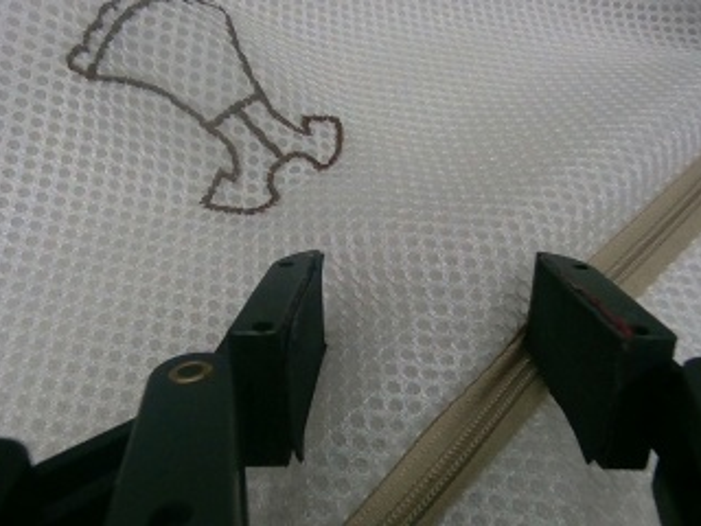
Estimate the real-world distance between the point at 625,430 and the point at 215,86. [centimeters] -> 13.3 cm.
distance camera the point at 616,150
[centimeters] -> 13.7 cm.
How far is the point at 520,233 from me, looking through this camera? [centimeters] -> 10.6 cm.
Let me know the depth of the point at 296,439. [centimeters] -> 7.6 cm.
